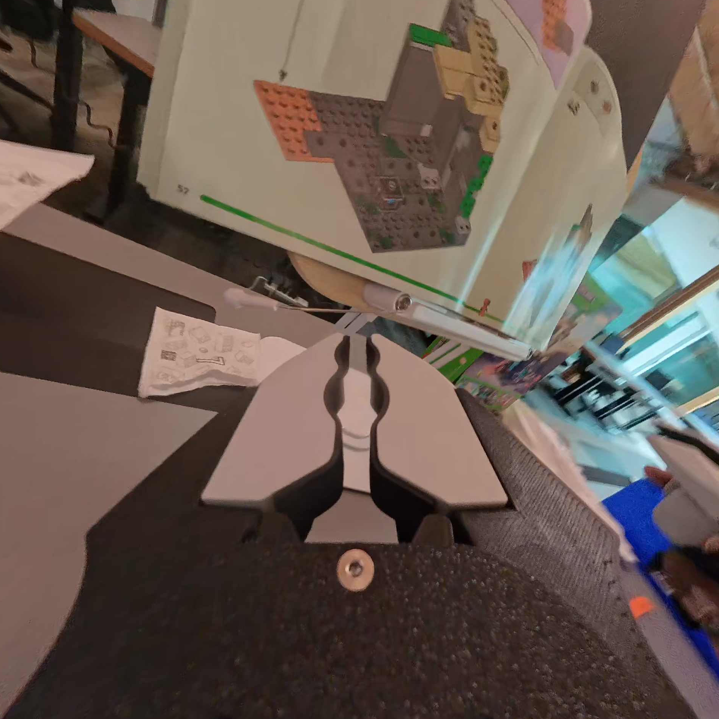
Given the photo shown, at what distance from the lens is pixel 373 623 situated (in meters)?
0.043

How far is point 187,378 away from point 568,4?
0.329 metres

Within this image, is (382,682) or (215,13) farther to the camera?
(215,13)

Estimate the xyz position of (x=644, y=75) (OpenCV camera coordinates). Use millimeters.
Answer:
(220, -219, 234)

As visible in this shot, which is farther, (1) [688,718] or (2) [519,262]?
(2) [519,262]

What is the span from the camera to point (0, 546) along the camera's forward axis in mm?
145

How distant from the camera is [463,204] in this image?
170 mm

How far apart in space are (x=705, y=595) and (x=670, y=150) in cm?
670.9

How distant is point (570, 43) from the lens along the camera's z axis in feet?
0.539

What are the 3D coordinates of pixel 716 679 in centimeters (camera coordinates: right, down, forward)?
(49.2, 44.0, 41.9)

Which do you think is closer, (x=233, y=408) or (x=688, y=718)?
(x=688, y=718)

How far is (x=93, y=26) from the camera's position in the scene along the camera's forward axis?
90.4cm

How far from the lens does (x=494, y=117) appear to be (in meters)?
0.157

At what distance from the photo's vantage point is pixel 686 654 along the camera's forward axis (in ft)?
1.378

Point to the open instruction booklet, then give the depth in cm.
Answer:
(351,113), 12.7 cm

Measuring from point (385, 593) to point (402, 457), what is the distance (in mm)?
30

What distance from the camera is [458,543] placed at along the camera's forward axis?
60 millimetres

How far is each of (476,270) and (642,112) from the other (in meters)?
0.227
